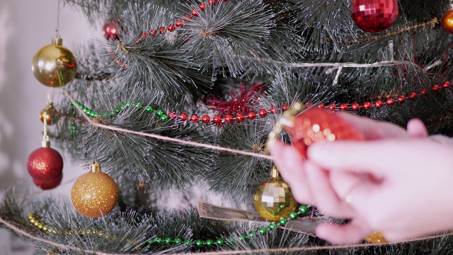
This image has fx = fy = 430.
Find the true width of the gold disco ball ornament near (274,198). Use centimeters. A rough figure will do. Return JSON.
Answer: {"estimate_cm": 6}
What's the minimum gripper opening that fits around the gold shiny ball ornament near (95,193) in centimeters? A rough figure will do. Return JSON.
Answer: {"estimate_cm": 6}
The gold disco ball ornament near (274,198) to the gold shiny ball ornament near (95,193), how far in centimeters? A rough figure will do. Return JSON.
Answer: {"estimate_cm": 23}
Can you estimate how long the banknote on branch near (255,217) is in centimeters? A rough figure will do. Return JSON.
Answer: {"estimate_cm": 15}
Depth of the gold shiny ball ornament near (95,193) from the viewer in centimeters? A rough figure will do. Return JSON.
Answer: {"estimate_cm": 54}
